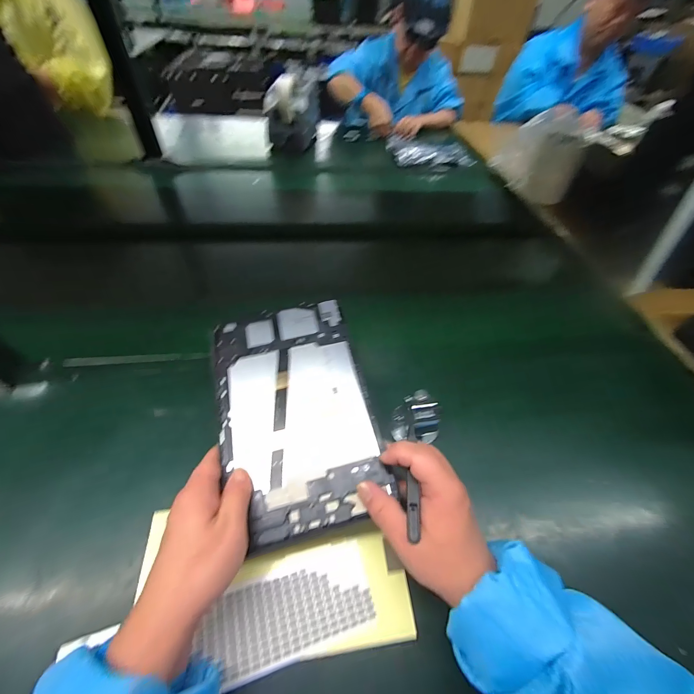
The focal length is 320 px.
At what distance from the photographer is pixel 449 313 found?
95.0cm

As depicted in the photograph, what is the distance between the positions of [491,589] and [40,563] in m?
0.381

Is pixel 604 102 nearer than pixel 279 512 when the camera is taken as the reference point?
No

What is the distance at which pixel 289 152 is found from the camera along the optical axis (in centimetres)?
91.5

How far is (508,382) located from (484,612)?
728mm

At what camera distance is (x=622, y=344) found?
0.603m

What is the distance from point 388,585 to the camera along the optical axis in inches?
11.43

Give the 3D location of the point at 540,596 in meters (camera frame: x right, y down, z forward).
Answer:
(0.133, 0.171, 0.219)

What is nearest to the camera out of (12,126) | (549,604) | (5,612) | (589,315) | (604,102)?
(549,604)

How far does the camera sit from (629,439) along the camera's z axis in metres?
0.619

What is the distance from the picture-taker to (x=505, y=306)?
842 mm

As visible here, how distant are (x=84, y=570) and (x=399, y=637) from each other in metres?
0.284

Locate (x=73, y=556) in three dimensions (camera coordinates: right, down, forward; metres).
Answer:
(-0.251, 0.193, 0.294)

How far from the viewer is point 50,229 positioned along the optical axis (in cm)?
100.5

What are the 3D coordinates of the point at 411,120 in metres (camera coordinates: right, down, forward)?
(0.206, -0.722, 1.018)

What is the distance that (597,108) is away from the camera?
3.432 feet

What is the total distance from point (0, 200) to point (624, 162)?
1.454 metres

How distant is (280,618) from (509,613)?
0.599 feet

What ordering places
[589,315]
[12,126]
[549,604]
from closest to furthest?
[549,604]
[589,315]
[12,126]

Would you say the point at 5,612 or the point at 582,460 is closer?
the point at 5,612

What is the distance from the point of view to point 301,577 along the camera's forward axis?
290 millimetres

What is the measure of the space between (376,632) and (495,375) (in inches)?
29.17

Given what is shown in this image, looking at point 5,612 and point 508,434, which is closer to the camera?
point 5,612
